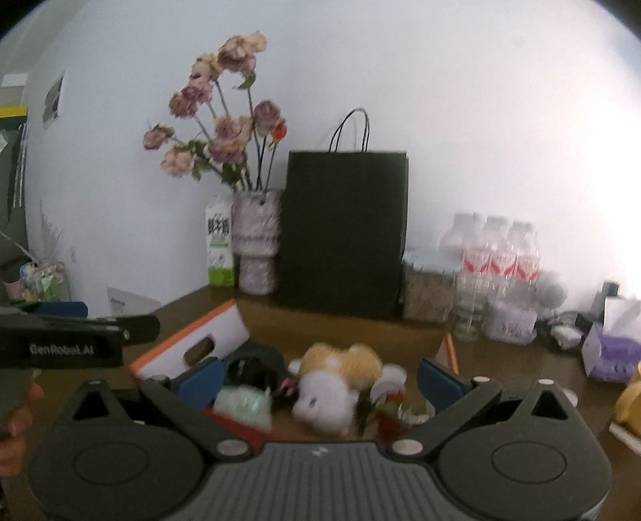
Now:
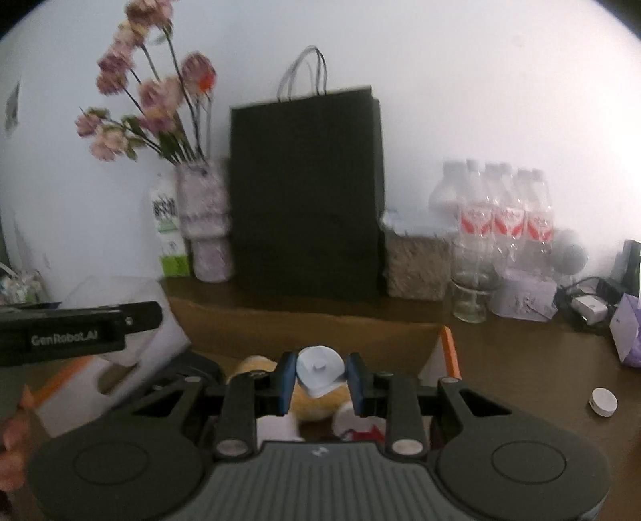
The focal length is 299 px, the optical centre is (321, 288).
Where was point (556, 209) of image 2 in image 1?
[543, 255]
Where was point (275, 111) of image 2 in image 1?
[327, 160]
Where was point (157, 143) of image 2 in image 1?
[219, 169]
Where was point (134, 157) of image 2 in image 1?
[198, 178]
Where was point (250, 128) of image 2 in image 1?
[305, 170]
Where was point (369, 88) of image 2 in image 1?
[404, 153]
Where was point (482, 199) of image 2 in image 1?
[483, 245]
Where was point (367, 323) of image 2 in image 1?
[393, 328]
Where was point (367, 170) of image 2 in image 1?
[397, 218]
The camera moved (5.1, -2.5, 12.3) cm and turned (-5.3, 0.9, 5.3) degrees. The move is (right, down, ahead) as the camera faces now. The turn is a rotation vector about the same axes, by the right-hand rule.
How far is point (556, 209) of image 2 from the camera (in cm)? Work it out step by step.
In image 1: (543, 255)
Lens distortion: too large to triangulate
Depth by eye ≈ 41.3 cm
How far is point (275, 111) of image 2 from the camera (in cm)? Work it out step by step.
In image 1: (327, 160)
Lens distortion: too large to triangulate
Depth by eye ≈ 41.1 cm
